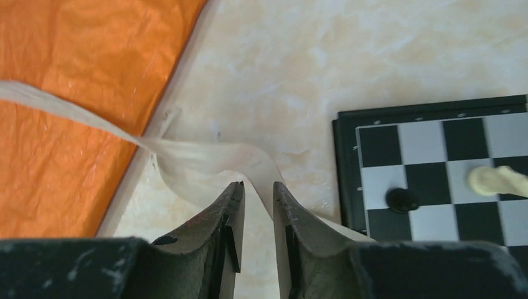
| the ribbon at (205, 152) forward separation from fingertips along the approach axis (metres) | 0.104 |
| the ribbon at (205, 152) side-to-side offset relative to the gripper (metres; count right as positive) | -0.058 |
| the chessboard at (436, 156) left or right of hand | right |
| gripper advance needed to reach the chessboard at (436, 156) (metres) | 0.062 |
